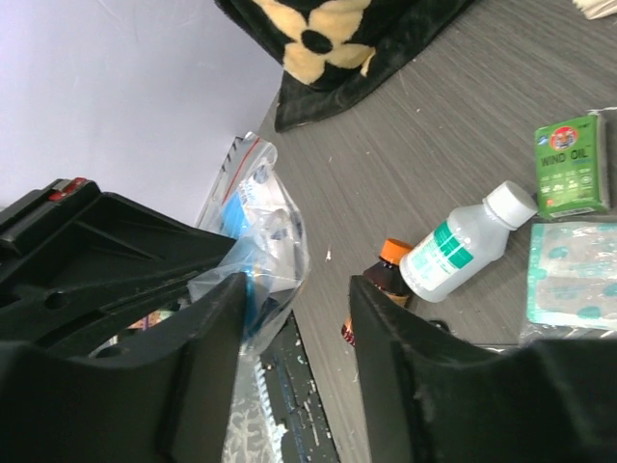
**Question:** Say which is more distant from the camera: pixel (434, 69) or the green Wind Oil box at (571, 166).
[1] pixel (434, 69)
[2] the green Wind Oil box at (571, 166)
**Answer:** 1

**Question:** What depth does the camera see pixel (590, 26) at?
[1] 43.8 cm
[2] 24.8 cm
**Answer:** 2

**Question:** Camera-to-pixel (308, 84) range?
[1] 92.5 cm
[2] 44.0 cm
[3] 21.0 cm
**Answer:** 2

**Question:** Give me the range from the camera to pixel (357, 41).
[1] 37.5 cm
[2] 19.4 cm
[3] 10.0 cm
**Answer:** 1

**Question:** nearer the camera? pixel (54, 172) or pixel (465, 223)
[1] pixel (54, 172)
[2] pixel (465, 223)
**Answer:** 2

